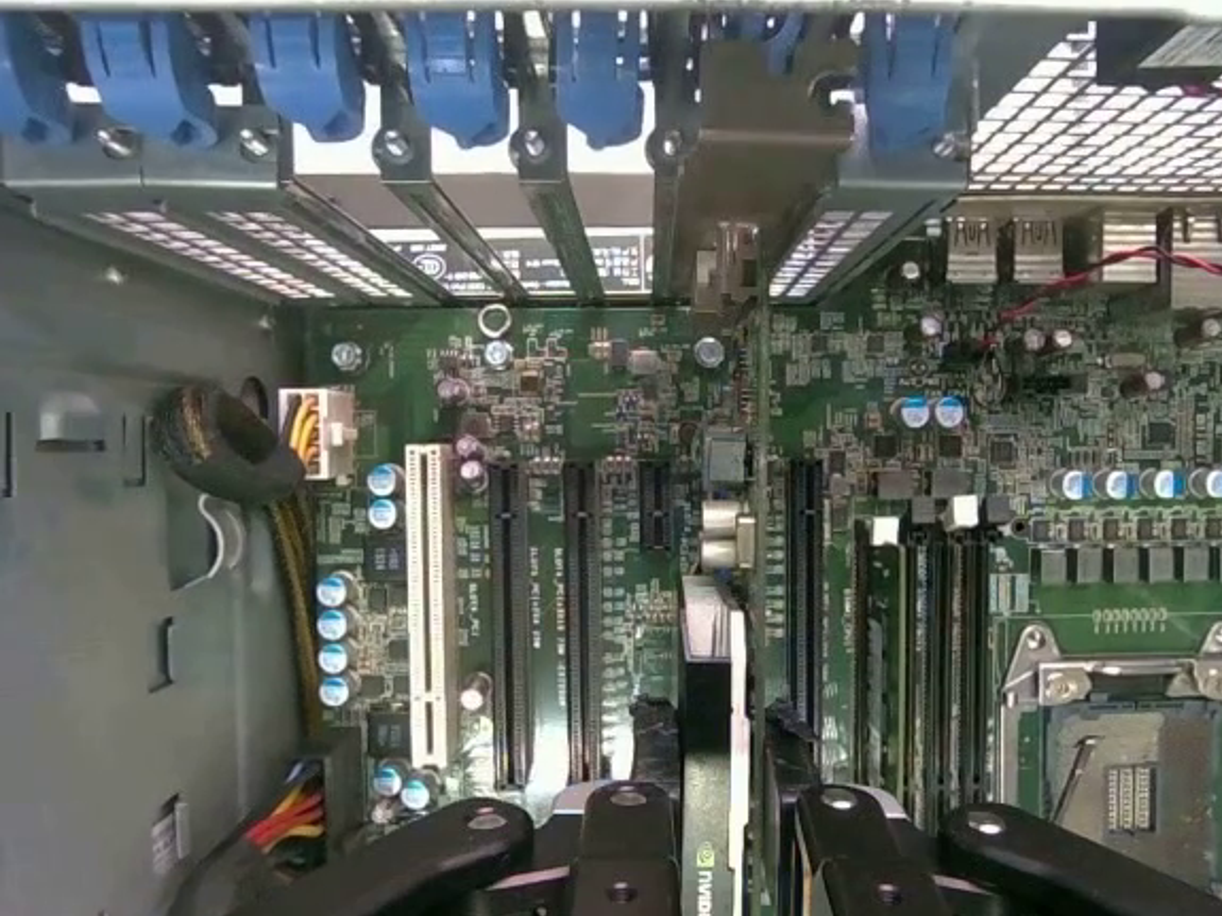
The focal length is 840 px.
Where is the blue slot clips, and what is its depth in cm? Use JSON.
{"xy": [457, 62], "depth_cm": 10.8}
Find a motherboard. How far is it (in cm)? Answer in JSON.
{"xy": [1021, 421], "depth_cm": 23.6}
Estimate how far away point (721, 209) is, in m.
0.145
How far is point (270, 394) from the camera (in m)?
0.220
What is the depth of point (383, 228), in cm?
15.3
